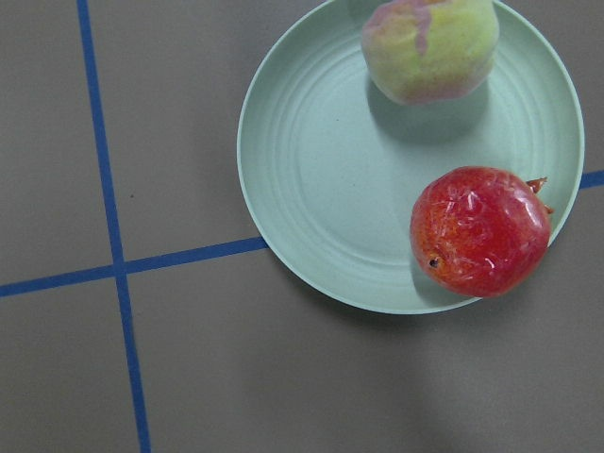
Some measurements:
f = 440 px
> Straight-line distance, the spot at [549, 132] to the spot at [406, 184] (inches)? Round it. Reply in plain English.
Roughly 4 inches.
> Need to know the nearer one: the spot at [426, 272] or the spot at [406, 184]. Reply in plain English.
The spot at [426, 272], by the look of it.
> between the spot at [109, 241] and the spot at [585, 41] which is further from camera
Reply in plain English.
That's the spot at [109, 241].
